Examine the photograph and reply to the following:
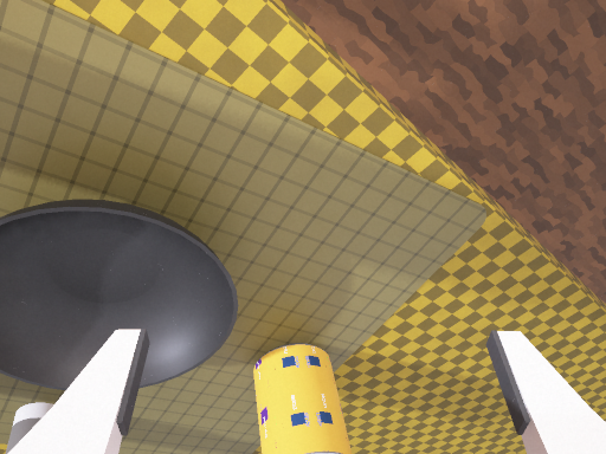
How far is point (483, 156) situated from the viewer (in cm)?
134.3

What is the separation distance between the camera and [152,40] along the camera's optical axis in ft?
0.95

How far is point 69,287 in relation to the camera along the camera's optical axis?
39.5 centimetres

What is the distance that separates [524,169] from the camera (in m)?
1.40

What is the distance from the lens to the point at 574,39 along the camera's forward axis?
116.3 centimetres

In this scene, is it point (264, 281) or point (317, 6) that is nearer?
point (264, 281)

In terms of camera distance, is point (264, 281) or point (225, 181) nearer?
point (225, 181)

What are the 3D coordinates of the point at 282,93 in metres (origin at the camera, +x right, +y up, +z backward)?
(-0.013, 0.080, -0.323)

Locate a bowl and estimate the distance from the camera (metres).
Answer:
[107,291], 0.404 metres

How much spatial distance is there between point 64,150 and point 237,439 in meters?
0.40

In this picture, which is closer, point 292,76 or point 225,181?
point 292,76

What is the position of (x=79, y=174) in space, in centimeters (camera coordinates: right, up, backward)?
(-14.0, 3.3, -33.7)

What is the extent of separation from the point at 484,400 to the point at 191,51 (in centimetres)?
52.7

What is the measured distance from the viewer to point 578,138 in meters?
1.35

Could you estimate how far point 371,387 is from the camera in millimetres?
569

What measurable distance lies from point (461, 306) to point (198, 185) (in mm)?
278

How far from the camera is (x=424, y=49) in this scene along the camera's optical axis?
3.682ft

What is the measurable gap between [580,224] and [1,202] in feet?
5.22

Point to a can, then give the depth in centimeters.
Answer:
(298,402), 44.3 centimeters
